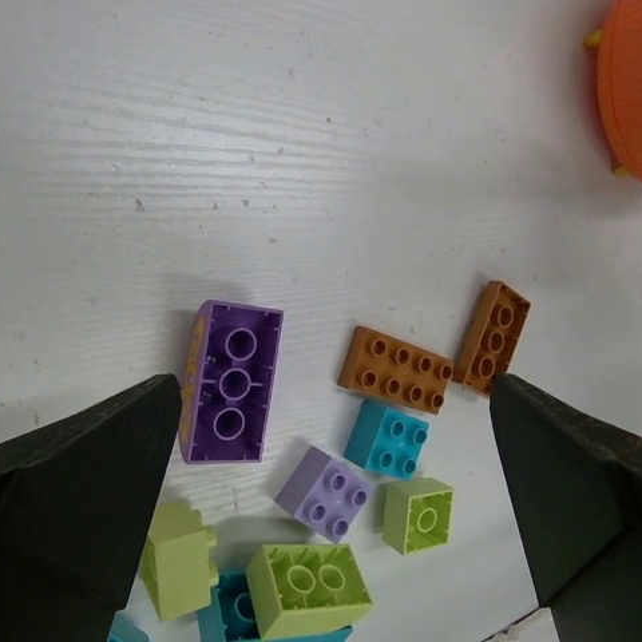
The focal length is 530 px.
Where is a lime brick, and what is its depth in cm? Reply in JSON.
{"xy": [417, 504], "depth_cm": 27.8}
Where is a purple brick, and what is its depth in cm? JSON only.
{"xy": [325, 494], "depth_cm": 24.1}
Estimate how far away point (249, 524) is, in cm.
24.1
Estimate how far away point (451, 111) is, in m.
0.28
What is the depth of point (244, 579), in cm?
23.3
